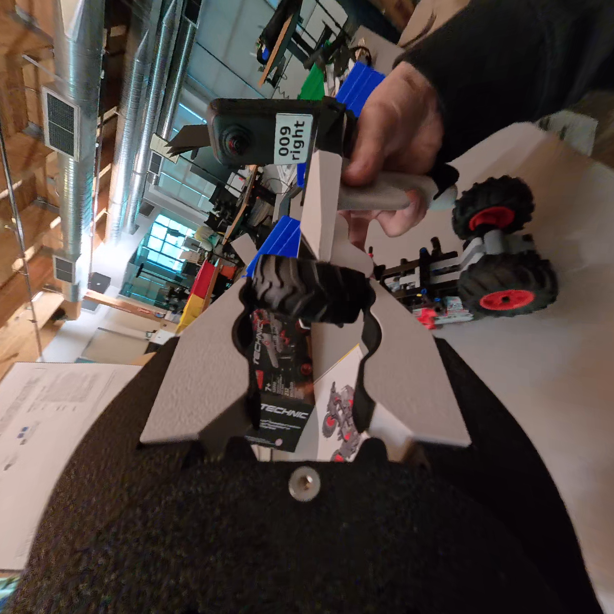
Operator: Of the grey table at pixel (544, 377) and the white poster board at pixel (49, 432), which has the smaller depth? Answer in a sentence.
Robot: Looking at the grey table at pixel (544, 377) and the white poster board at pixel (49, 432), the camera sits closer to the grey table.
Operator: Distance of the black lego box at pixel (282, 366) from the lens (cm)? Answer in a sentence.
Robot: The depth at the black lego box at pixel (282, 366) is 45 centimetres.
Operator: The part-built lego vehicle at pixel (432, 282) and the black lego wheel at pixel (308, 292): which one is nearer to the camera? Answer in a sentence.
Robot: Looking at the part-built lego vehicle at pixel (432, 282) and the black lego wheel at pixel (308, 292), what sits nearer the lens is the black lego wheel.
Operator: what depth is the surface at (251, 285) at
Measure in cm. Answer in a sentence.
Robot: From where the picture was taken, the surface at (251, 285) is about 12 centimetres away.
